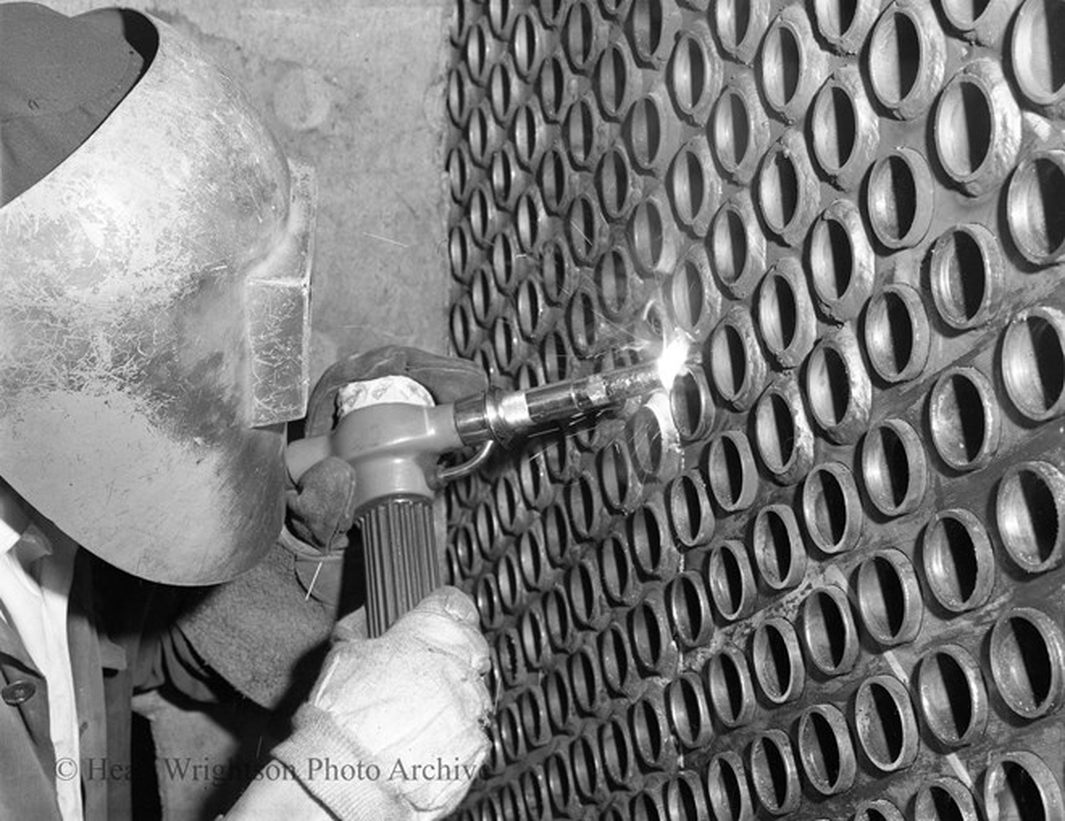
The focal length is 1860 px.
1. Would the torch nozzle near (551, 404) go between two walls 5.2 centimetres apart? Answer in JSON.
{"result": true}
